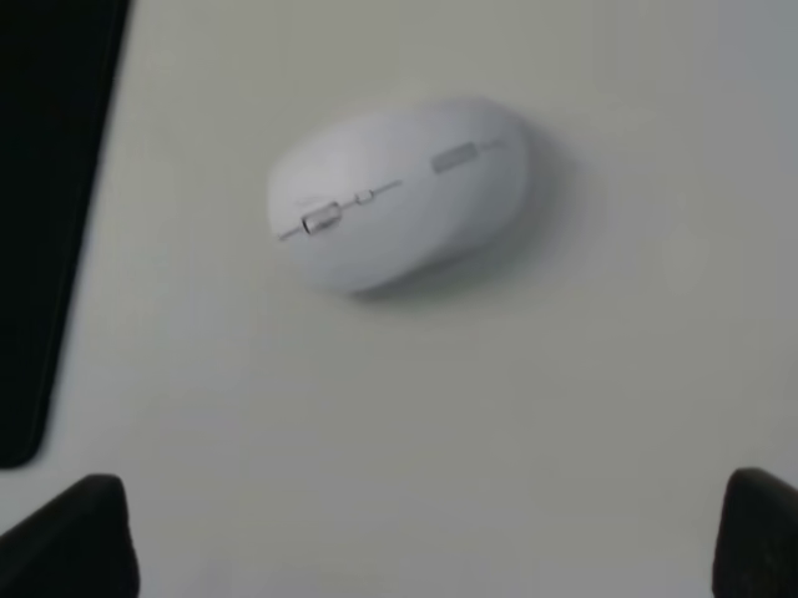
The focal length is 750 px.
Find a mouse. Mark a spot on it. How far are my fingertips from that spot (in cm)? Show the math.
Where the fingertips would meet: pixel (425, 496), depth ≈ 12.0 cm
Mouse: pixel (398, 193), depth ≈ 27.1 cm
Forward = object depth - fingertip depth = 27.1 - 12.0 = 15.1 cm
Right of the fingertips ≈ -0.4 cm
Down from the fingertips ≈ -7.1 cm
Straight-line distance = √(forward² + right² + down²) = √(15.1² + (-0.4)² + (-7.1)²) = 16.7 cm
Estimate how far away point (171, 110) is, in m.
0.31
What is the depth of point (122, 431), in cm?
31.3
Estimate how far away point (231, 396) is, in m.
0.31
